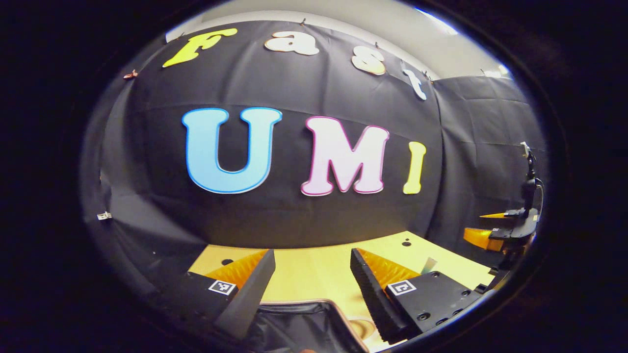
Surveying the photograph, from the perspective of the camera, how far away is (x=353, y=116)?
1.923ft

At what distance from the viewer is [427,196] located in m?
0.79

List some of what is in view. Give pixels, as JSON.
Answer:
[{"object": "tube", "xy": [428, 265]}]

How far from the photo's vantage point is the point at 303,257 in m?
0.61

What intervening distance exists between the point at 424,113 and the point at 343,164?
0.72 m

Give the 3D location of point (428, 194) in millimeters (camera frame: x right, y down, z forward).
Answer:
(670, 105, 789)

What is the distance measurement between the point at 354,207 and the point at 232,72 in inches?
31.68

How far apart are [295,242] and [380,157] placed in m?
0.55

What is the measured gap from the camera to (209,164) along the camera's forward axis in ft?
1.43

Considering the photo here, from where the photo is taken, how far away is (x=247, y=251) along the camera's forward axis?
0.59 m

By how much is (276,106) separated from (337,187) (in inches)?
16.14

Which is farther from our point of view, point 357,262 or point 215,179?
point 215,179

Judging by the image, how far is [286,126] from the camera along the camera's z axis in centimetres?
51.2

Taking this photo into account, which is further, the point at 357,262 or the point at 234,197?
the point at 234,197

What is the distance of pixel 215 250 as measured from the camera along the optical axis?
1.766 ft

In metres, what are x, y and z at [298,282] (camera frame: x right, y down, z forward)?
(-0.067, 0.405, 0.437)

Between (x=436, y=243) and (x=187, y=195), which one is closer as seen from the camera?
(x=187, y=195)

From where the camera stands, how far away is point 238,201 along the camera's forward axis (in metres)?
0.51
